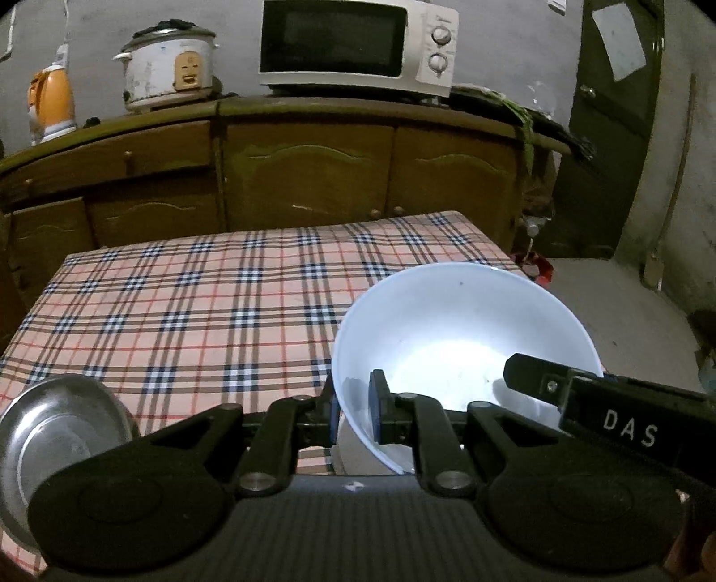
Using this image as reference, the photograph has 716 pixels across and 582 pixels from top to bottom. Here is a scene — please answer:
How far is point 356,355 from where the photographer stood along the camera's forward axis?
0.16 m

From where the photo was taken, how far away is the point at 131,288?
44.3 centimetres

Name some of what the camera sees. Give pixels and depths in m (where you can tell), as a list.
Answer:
- steel bowl (58, 443)
- cabinet (313, 179): 0.696 m
- tablecloth (202, 305): 0.429 m
- microwave (358, 45): 0.582 m
- white bowl (466, 340): 0.192 m

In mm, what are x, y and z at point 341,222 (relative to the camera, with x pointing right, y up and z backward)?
(-37, 196, -766)

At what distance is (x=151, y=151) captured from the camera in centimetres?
55.9

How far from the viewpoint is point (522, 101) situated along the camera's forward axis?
1024mm

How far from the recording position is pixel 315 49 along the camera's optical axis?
1.890 ft

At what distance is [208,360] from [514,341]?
12.62 inches

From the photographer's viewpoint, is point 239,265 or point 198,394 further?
point 239,265

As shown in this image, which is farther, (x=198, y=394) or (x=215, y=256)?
(x=215, y=256)

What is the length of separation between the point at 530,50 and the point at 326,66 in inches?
38.10

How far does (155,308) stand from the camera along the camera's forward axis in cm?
41.5

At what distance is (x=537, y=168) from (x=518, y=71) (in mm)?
481

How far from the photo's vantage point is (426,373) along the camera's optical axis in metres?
0.18

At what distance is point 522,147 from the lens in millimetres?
688

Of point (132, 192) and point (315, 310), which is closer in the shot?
point (315, 310)

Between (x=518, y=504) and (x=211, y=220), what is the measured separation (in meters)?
0.80

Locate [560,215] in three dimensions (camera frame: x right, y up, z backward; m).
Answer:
(1.081, 0.479, -1.489)
